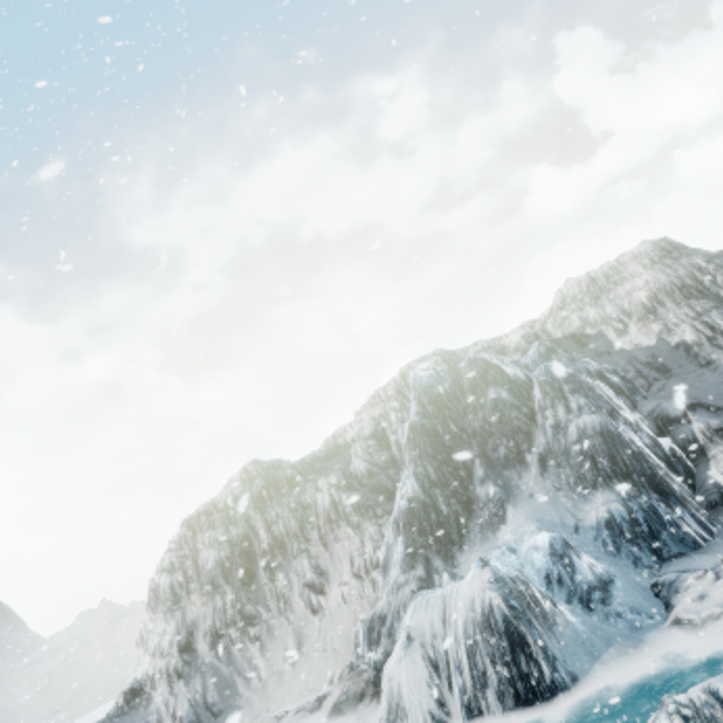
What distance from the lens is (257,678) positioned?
14.9m

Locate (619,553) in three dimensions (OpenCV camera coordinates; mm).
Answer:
(3961, 3019, 11169)

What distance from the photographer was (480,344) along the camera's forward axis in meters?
21.6

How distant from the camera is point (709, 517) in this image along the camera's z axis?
1181 centimetres

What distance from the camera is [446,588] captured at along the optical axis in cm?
1065

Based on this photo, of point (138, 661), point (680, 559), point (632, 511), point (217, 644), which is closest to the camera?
point (680, 559)

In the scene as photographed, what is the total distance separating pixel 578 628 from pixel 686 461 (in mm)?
5039

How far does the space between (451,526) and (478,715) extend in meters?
5.17

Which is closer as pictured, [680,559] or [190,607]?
[680,559]

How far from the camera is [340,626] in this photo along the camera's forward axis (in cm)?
1515

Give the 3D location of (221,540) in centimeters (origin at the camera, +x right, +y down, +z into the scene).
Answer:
(-386, 487, 1782)

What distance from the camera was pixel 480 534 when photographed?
13.4 meters

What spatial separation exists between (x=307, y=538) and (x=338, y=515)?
1.01 meters

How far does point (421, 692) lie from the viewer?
9449 mm

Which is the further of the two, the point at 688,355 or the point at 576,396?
the point at 688,355

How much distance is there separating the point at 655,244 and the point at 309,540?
11784 mm

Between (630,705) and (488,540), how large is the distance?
502cm

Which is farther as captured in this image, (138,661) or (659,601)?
(138,661)

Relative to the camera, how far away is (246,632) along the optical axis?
1594cm

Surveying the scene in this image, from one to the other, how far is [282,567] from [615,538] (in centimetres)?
868

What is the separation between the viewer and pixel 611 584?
1039 cm

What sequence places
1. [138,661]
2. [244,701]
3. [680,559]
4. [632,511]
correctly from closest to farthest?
1. [680,559]
2. [632,511]
3. [244,701]
4. [138,661]

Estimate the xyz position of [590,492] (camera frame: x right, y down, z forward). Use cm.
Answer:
(406, 240, 1282)
